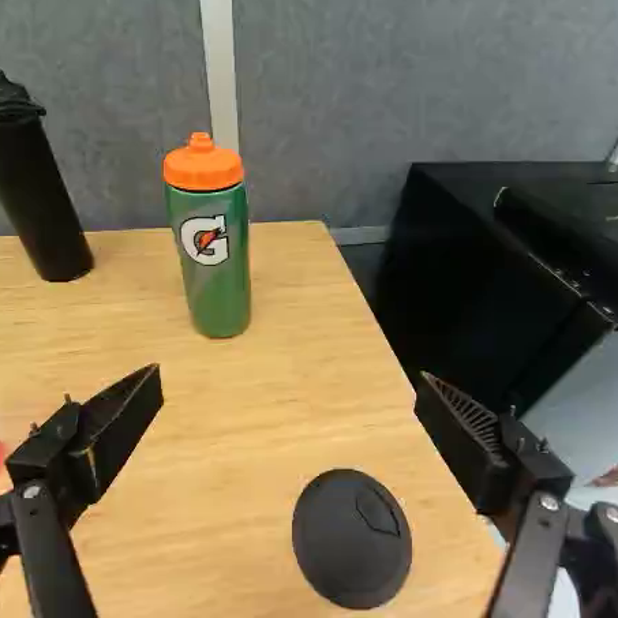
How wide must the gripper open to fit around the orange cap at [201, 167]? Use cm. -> Maybe 6.4 centimetres.
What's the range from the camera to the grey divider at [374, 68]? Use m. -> It's 0.507 metres away.
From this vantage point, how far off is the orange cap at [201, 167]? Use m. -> 0.267 metres or so.
